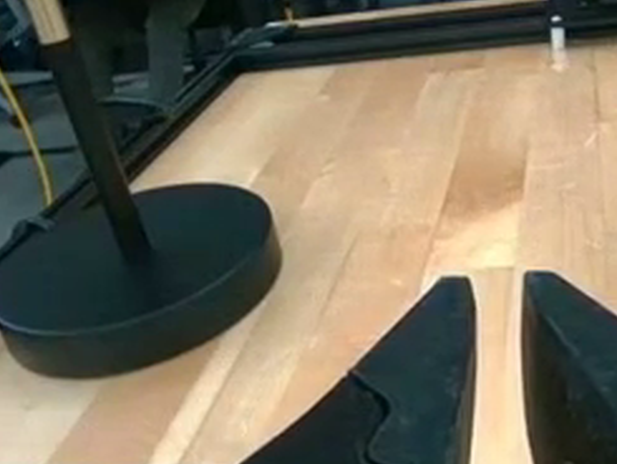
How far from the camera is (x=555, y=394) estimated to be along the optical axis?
0.274 ft

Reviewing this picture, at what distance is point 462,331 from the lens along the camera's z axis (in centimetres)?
8.4

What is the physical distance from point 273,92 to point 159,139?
128 millimetres

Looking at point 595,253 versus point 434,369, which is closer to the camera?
point 434,369

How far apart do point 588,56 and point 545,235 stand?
29.2cm

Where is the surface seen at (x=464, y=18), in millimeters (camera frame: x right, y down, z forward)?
(152, -206, 768)

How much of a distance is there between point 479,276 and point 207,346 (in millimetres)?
139

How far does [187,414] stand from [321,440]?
1.049 feet

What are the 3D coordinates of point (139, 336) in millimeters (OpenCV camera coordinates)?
(-77, 48, 402)

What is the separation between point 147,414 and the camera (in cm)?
38.0

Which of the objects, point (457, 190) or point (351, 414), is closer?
point (351, 414)

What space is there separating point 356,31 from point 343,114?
0.615 feet

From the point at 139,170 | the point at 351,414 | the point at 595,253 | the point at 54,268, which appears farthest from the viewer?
the point at 139,170

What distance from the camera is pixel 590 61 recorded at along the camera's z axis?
64.4 cm

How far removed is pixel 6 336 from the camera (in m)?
0.428

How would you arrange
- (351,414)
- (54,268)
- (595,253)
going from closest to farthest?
(351,414)
(595,253)
(54,268)

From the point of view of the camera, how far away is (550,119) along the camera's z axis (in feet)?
1.834

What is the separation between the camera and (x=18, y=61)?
115.24 inches

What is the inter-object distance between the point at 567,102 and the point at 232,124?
27.3cm

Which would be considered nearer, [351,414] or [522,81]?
[351,414]

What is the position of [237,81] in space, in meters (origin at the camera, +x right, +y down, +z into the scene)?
(-0.064, -0.143, 0.782)

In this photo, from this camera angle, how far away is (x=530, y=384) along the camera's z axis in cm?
9.5

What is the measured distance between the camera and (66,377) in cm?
41.7
